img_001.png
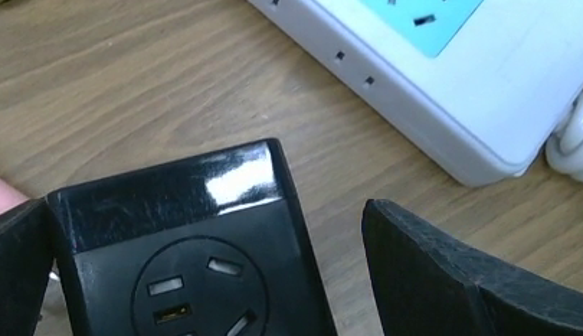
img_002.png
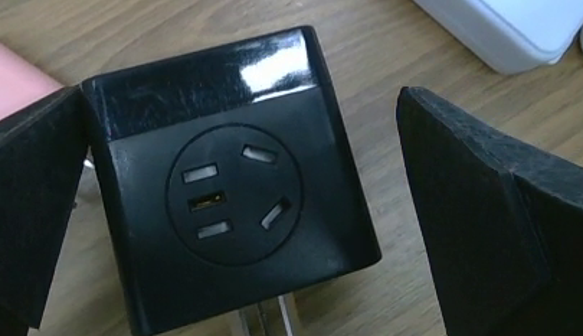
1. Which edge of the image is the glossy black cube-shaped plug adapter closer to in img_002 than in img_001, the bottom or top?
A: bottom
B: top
B
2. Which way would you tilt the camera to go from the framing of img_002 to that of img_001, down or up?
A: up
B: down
A
